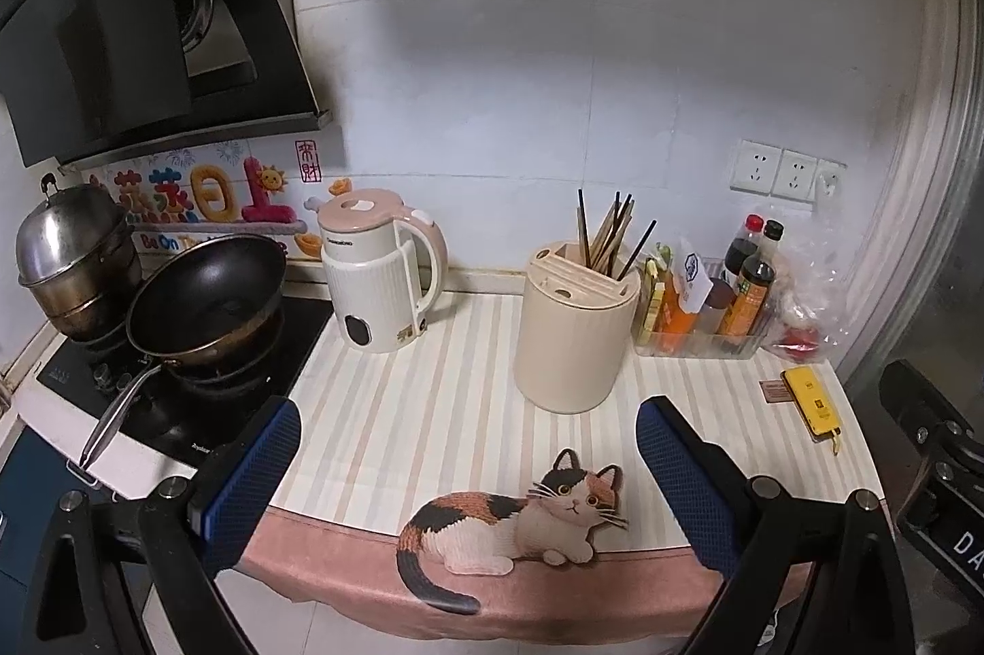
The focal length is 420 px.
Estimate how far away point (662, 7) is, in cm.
44.8
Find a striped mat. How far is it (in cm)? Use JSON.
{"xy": [436, 395], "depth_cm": 59.6}
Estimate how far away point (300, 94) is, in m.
0.50
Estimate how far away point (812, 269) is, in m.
0.54
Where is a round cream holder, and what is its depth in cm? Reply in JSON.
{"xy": [575, 325], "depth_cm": 46.1}
